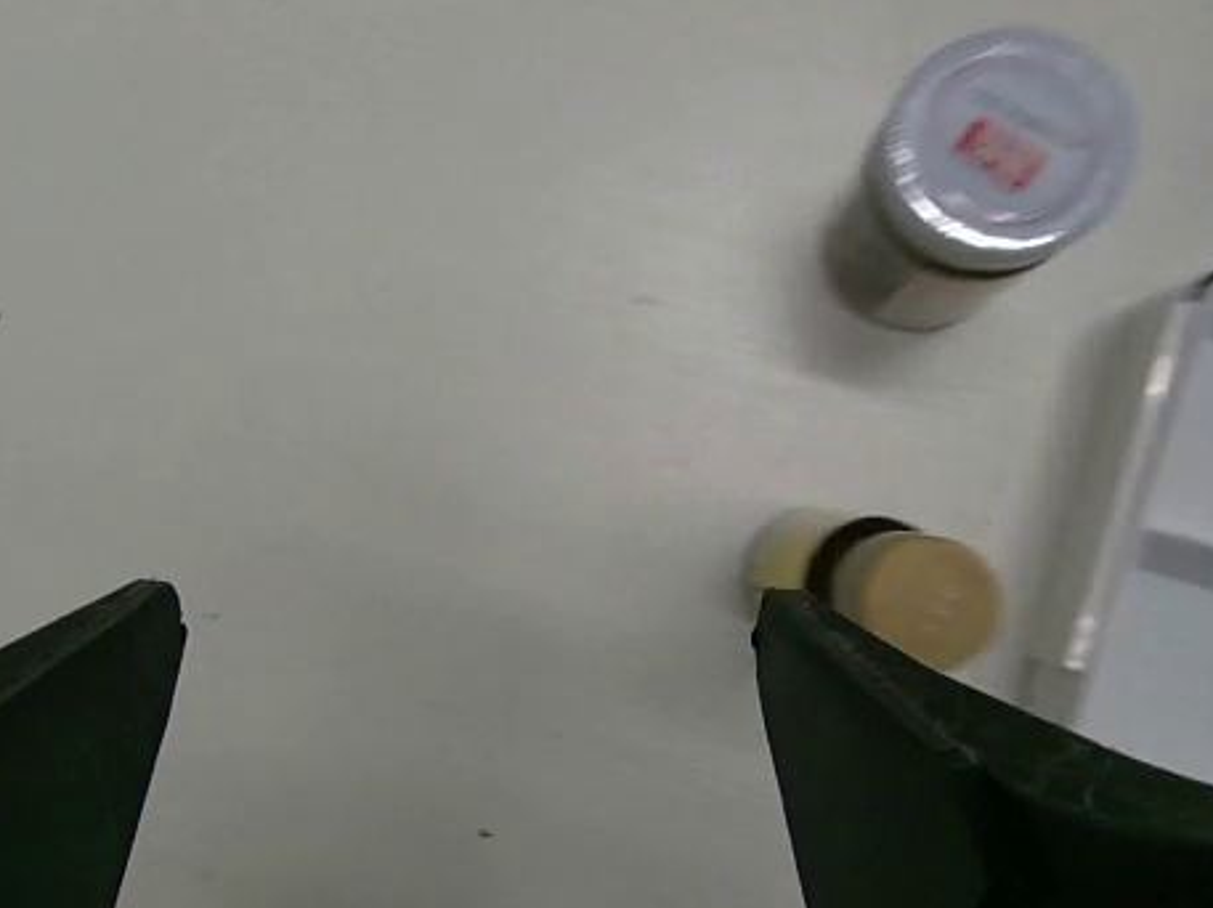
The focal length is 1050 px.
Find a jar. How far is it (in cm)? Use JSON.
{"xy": [1001, 152], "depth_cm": 26.6}
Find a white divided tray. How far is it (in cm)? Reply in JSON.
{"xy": [1206, 643], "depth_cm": 33.5}
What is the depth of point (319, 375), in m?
0.386
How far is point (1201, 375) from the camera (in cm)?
33.7
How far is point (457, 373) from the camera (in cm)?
37.9
